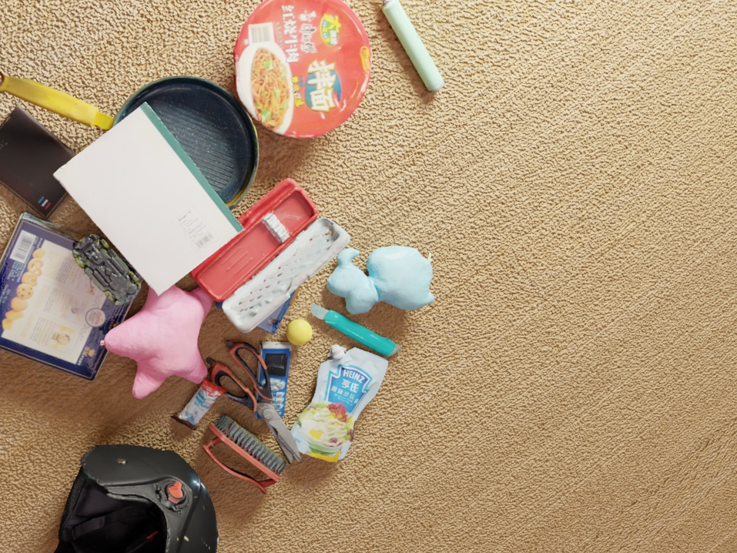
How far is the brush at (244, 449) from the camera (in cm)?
110.7
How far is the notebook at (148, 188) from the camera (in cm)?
91.9
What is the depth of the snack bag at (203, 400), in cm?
107.3
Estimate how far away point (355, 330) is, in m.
1.117
